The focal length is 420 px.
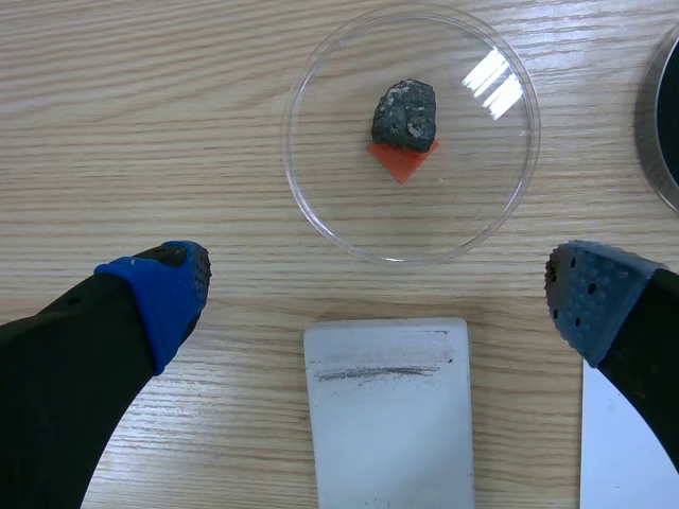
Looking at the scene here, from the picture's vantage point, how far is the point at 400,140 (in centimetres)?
14.6

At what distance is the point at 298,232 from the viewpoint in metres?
0.169

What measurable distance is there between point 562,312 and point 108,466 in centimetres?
20.9

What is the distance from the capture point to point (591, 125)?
0.482 ft

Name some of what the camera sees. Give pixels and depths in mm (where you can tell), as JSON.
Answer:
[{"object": "orange-red square", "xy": [399, 162], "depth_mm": 159}, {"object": "clear petri dish", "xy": [318, 180]}]

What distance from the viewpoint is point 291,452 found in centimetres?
18.1

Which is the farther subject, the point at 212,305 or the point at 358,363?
the point at 212,305

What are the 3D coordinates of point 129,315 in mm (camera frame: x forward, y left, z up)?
(82, 42, -11)

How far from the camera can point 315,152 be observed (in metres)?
0.164

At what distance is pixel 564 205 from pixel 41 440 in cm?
16.2

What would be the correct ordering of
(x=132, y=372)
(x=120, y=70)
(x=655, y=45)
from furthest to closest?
(x=120, y=70)
(x=655, y=45)
(x=132, y=372)

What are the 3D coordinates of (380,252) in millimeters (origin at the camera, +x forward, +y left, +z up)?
(165, -15, 4)

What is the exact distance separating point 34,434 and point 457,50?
0.534 feet

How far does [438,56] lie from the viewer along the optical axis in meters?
0.153

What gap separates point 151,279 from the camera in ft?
0.283

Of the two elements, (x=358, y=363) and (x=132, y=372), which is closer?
(x=132, y=372)

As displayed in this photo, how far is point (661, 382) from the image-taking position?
7.4 centimetres

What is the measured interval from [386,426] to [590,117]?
0.135 metres
